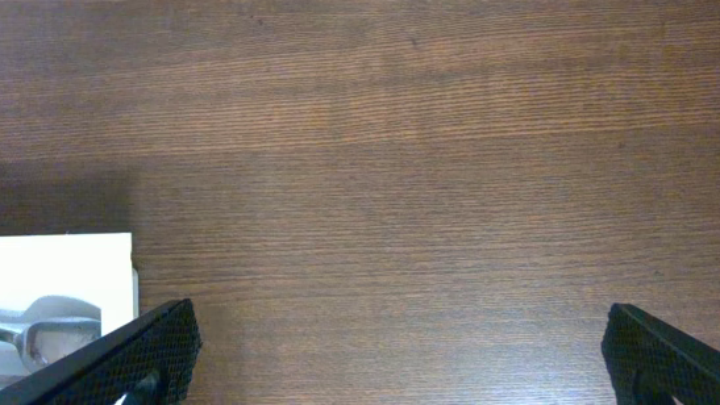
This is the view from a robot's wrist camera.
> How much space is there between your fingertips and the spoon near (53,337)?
30.5 cm
